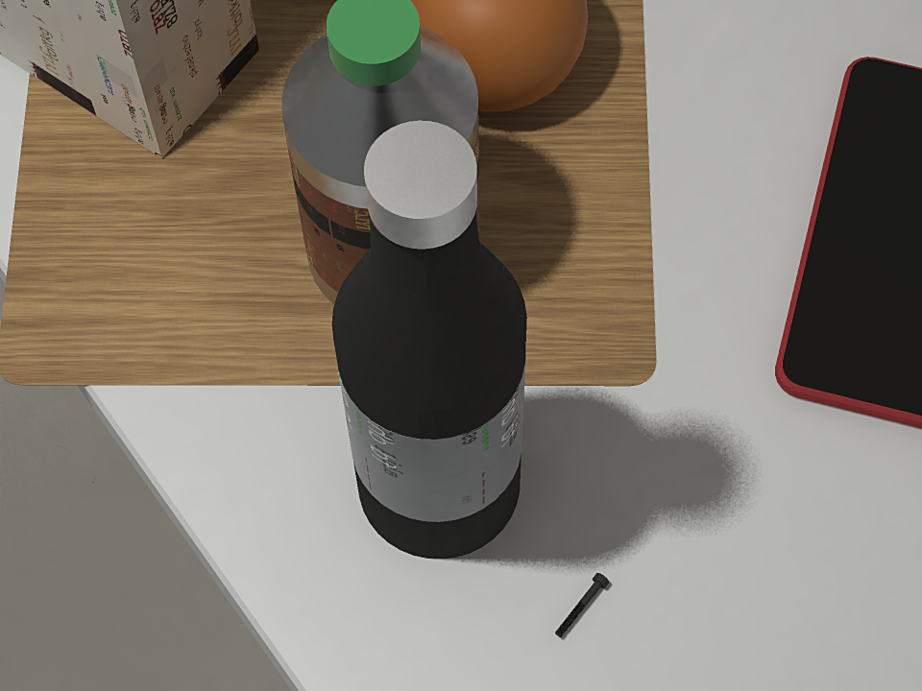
[INFO] the bolt at pixel (583,603) farther than the bottle at pixel (431,352) by: 0.13 meters.
[INFO] further back: the point at (391,385) or the point at (893,401): The point at (893,401).
[INFO] the point at (292,158) depth estimate: 0.69 meters.
[INFO] range to the point at (6,29): 0.79 meters.
[INFO] camera-nearest of the point at (377,687) and the point at (702,62): The point at (377,687).
[INFO] the bolt at pixel (583,603) → the bottle at pixel (431,352) length: 0.17 meters.
[INFO] camera-to-point at (555,446) distance: 0.75 meters.
